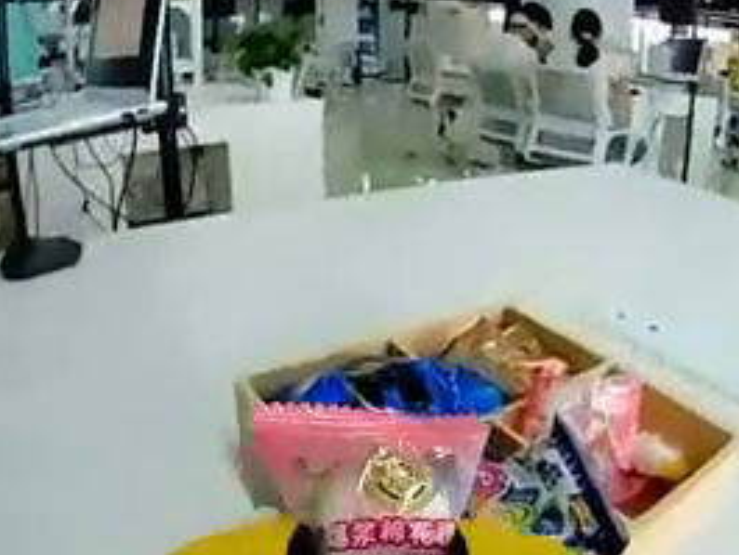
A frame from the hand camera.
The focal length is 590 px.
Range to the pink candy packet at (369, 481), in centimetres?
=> 10.7
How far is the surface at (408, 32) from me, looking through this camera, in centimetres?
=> 494.9
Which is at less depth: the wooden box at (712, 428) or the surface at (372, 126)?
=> wooden box at (712, 428)
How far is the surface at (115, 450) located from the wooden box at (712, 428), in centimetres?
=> 34.0
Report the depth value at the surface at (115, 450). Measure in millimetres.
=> 321
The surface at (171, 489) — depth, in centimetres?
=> 29.5
